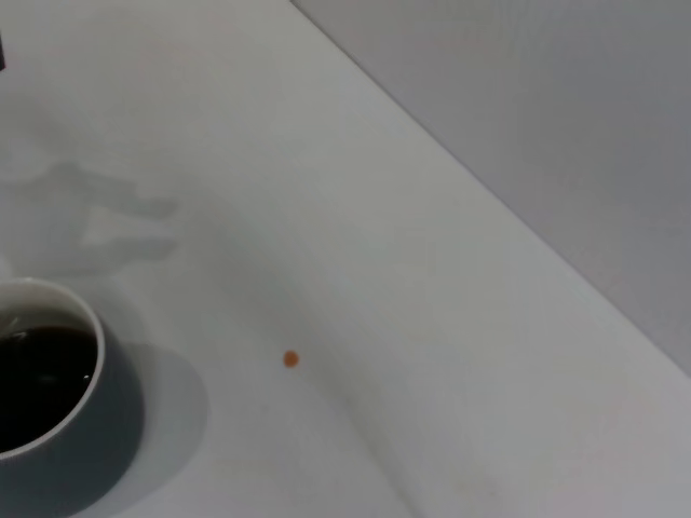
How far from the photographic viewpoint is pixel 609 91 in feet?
1.06

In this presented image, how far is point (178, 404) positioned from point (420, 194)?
21.0cm

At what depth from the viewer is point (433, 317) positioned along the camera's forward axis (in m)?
0.40

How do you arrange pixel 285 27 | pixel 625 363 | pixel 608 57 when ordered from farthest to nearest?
pixel 285 27, pixel 625 363, pixel 608 57

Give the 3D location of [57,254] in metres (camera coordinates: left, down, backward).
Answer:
(0.175, -0.004, -0.391)

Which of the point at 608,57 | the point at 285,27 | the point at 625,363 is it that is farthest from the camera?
the point at 285,27

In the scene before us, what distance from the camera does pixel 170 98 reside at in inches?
18.62

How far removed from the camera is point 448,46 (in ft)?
1.33

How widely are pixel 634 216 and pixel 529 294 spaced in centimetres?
8.5

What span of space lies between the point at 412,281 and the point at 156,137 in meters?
0.20

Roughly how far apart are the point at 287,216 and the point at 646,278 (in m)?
0.22

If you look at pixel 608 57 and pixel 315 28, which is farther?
pixel 315 28

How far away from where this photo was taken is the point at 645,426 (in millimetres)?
374

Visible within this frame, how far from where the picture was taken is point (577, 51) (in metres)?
0.32

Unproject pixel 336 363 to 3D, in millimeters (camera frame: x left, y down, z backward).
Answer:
(9, 59, -373)

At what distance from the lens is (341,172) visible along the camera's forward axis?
0.45m

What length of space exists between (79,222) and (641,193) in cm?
32.5

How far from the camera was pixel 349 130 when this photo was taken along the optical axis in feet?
1.56

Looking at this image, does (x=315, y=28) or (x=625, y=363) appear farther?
(x=315, y=28)

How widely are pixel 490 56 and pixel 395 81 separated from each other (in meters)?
0.11

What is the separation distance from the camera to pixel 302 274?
404 mm

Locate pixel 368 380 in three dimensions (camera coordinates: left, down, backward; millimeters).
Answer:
(-9, 68, -370)
